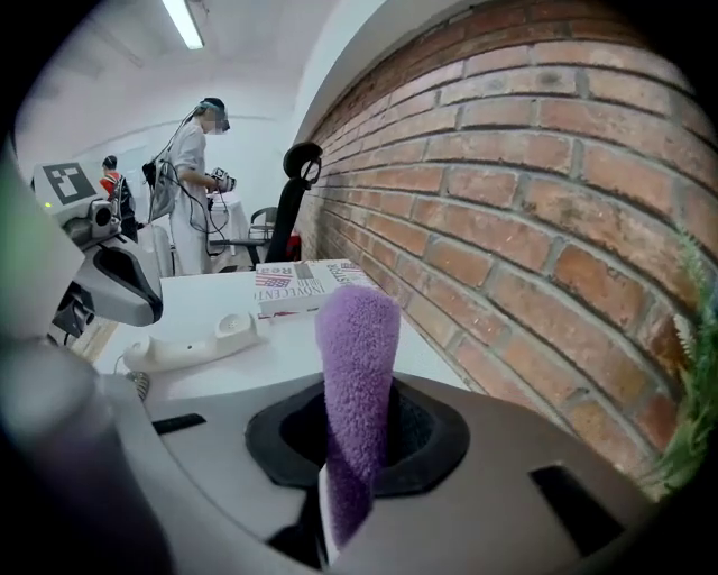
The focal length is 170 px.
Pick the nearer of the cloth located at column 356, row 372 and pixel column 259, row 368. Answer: The cloth located at column 356, row 372.
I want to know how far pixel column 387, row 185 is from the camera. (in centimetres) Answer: 37.1 cm.
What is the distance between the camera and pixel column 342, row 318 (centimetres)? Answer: 7.2 cm.
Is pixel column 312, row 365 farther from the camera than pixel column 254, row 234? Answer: No.
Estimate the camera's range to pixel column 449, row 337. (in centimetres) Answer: 25.8 cm.
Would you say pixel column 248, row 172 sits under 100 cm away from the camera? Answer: No.
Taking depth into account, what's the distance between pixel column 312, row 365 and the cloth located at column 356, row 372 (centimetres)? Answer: 18.8 cm.
